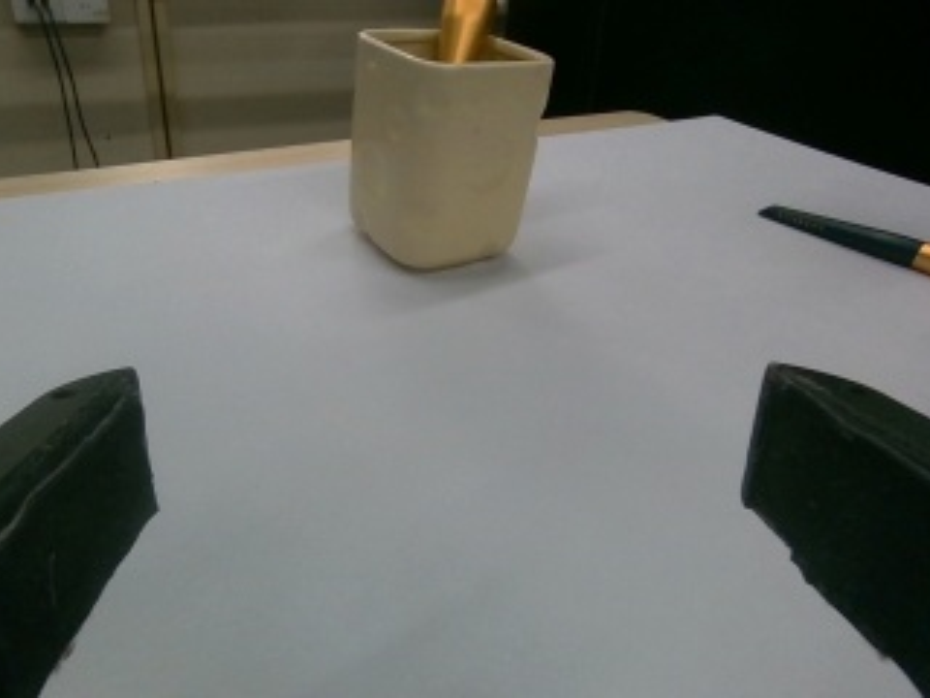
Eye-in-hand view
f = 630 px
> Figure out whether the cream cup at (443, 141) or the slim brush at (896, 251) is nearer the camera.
cream cup
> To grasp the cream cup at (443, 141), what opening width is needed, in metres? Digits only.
0.095
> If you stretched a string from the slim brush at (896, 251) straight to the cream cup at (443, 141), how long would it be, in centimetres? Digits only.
32.1
